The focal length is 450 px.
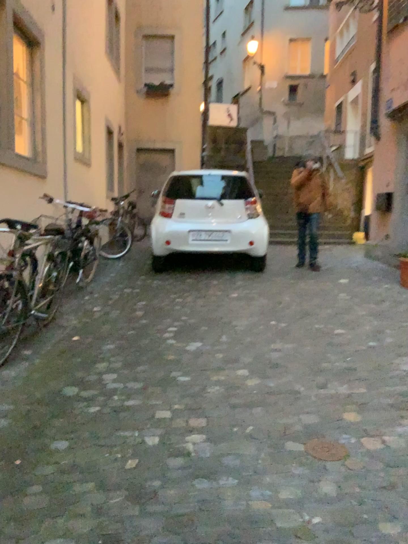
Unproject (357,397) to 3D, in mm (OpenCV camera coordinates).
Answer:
(905, 773, 2658)

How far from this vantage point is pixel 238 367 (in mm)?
3109

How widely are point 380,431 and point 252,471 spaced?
0.76 metres

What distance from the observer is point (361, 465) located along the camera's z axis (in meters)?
2.02

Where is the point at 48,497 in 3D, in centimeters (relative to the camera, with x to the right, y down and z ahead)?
(-62, 94, 183)

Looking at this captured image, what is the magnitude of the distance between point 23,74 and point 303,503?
161 inches

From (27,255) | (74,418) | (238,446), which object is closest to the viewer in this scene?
(238,446)

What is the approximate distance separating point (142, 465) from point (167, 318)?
2.24 m

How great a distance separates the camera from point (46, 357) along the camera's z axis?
129 inches

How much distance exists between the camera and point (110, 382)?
2.89 metres

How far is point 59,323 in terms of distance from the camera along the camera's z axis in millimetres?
4055

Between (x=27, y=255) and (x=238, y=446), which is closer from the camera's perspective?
(x=238, y=446)

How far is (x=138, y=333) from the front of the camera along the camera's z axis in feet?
12.6

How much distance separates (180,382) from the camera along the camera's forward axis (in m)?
2.89

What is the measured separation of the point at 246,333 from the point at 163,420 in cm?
153

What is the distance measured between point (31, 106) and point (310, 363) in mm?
3453

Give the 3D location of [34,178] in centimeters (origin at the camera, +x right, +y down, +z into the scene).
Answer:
(-168, -87, 448)

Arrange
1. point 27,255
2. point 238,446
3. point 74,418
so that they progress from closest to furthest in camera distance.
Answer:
point 238,446 < point 74,418 < point 27,255

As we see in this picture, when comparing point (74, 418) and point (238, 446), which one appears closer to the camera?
point (238, 446)

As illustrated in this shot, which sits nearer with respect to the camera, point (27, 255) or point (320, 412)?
point (320, 412)

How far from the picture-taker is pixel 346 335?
12.3ft

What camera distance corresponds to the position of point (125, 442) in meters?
2.21

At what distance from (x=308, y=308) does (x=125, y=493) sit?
3.08 meters
